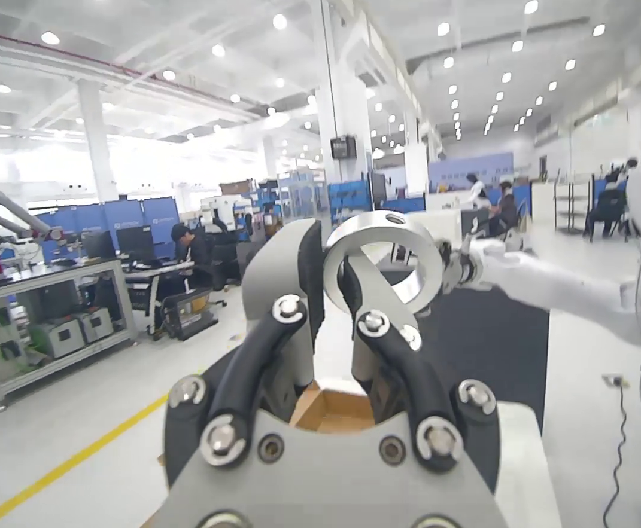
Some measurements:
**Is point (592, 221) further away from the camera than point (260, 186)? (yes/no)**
No

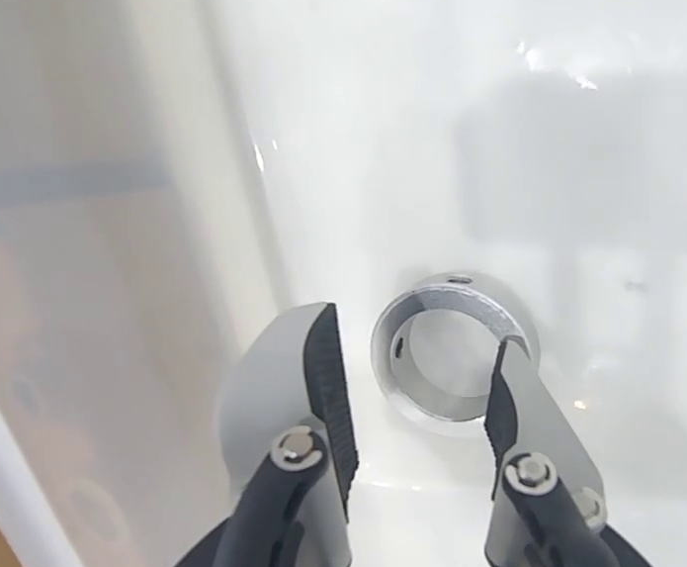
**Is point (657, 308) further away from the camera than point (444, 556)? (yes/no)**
No

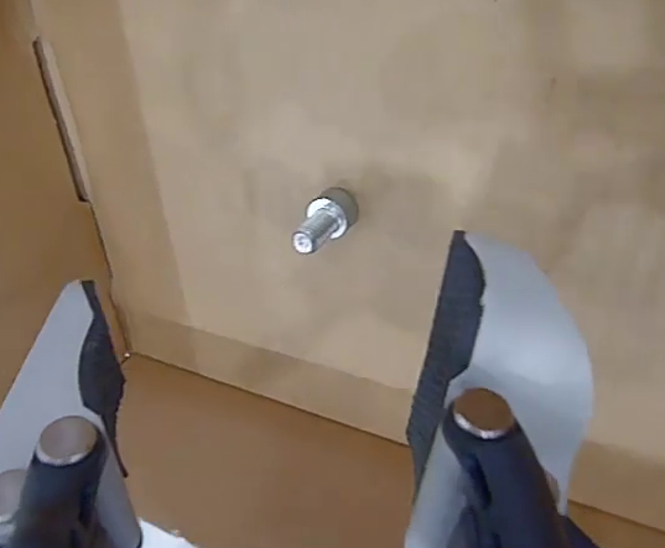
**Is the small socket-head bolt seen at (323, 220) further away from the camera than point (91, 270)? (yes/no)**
No

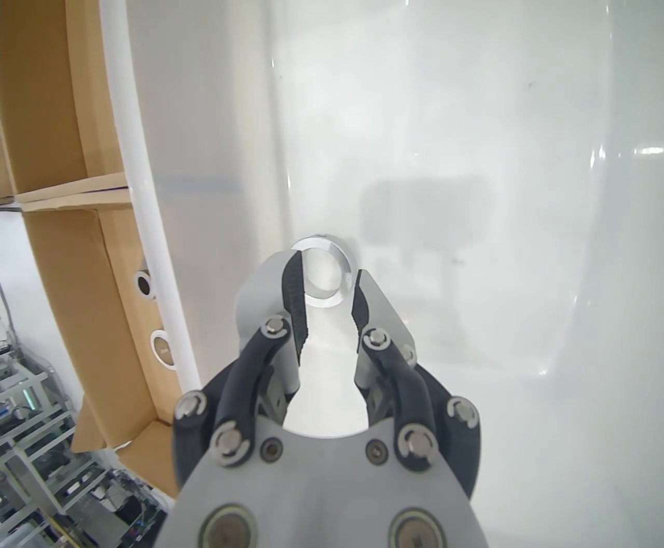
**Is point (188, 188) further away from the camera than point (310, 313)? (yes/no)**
No

